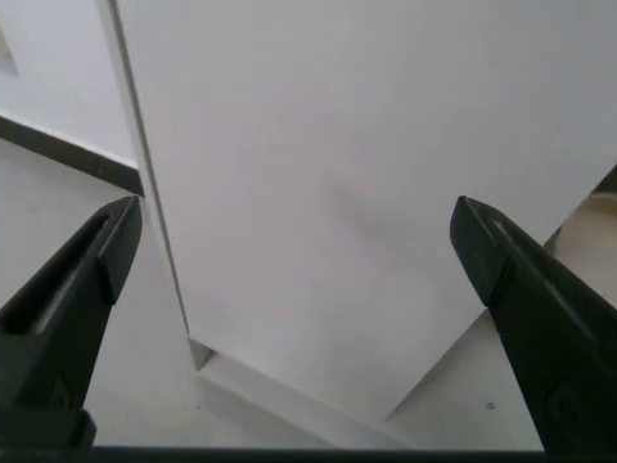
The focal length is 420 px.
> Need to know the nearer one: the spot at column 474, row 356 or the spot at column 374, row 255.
The spot at column 374, row 255
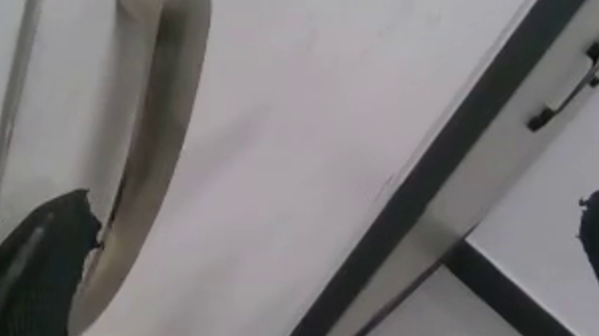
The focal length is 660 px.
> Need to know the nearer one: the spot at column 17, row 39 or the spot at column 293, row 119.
The spot at column 17, row 39
